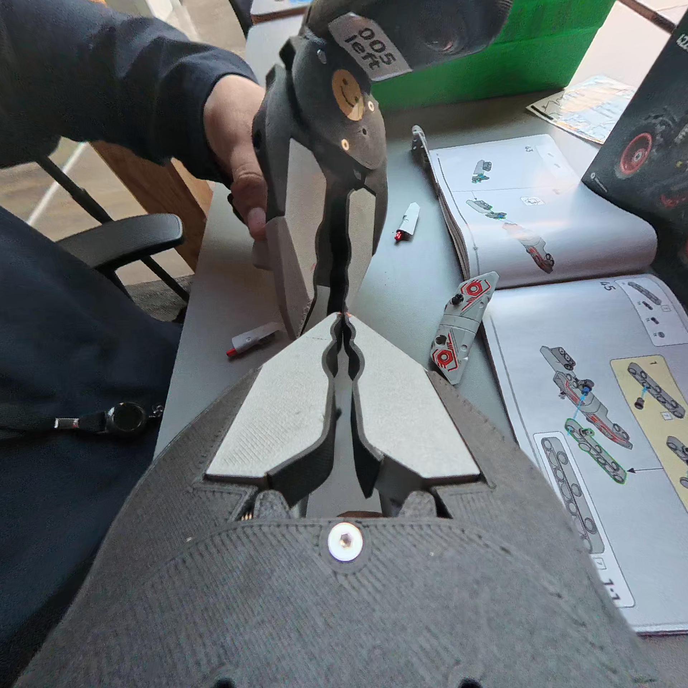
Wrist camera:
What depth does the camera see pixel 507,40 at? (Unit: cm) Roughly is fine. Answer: 30
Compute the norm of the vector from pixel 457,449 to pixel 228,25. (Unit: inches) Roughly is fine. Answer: 179
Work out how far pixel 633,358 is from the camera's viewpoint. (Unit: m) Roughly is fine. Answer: 0.18
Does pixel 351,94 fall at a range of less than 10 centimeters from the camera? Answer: No.
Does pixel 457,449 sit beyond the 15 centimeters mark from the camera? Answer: No.
